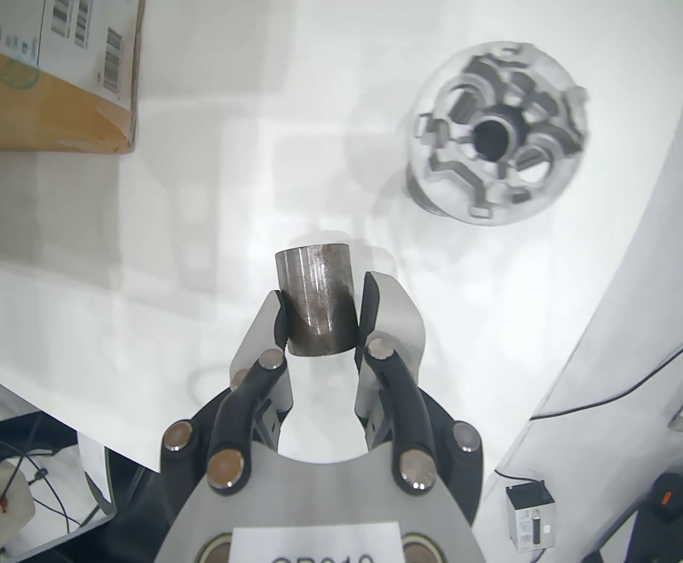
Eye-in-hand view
Question: Quick one: depth of the spot at pixel [128, 41] in metres? Reply in plain English.
Answer: About 0.138 m.

Question: Does the camera see the spot at pixel [350, 248] from a shorter distance than the spot at pixel [77, 295]? Return a boolean.
Answer: True

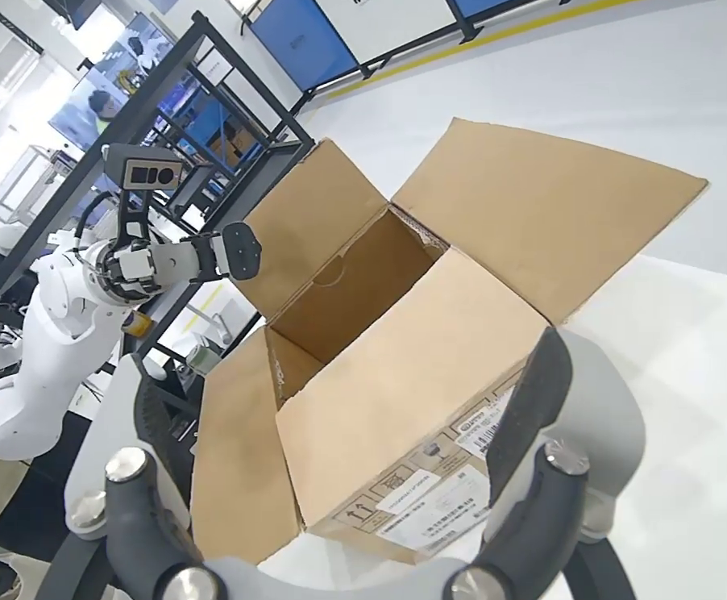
Question: Quick one: depth of the spot at pixel [551, 18] in metres? Reply in plain English.
Answer: About 2.181 m.

Question: Does the camera see the spot at pixel [480, 266] from a shorter distance than the spot at pixel [18, 49]? Return a boolean.
Answer: True

